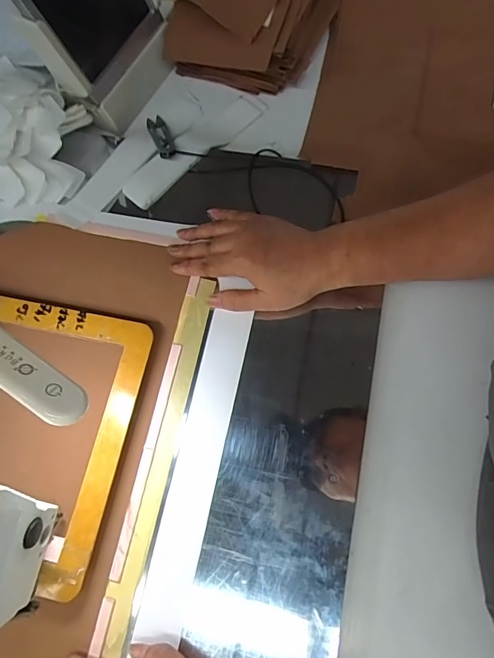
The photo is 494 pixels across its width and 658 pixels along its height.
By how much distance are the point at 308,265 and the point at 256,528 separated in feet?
0.78

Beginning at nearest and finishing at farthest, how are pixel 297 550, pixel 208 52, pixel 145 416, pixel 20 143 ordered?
pixel 297 550, pixel 145 416, pixel 20 143, pixel 208 52

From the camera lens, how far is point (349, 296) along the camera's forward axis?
17.25 inches

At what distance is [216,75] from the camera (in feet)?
1.72

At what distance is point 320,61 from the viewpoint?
1.776 feet

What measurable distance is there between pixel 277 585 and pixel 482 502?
0.574 ft

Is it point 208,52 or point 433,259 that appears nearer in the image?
point 433,259

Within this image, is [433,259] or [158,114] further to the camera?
[158,114]

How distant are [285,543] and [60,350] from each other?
26.8 cm

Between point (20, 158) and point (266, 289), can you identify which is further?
point (20, 158)

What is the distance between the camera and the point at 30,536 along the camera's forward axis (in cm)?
27.0

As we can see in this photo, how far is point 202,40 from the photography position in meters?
0.49

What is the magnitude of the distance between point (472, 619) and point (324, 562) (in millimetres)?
130

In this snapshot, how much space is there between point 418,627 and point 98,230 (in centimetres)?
48.5

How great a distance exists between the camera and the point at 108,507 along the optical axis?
14.79 inches

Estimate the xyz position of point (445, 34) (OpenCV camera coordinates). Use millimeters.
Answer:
(259, -384, 549)

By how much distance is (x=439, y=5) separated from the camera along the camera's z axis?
54.6 cm

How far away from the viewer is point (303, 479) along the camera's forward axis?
37.4 centimetres

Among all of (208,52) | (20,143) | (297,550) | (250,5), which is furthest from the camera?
(250,5)

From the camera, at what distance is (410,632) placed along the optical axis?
1.161 feet

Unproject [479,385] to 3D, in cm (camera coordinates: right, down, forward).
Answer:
(22.3, 5.5, 40.4)

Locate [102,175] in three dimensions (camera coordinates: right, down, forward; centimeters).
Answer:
(-16.6, -17.6, 48.4)

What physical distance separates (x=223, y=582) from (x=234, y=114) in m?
0.51
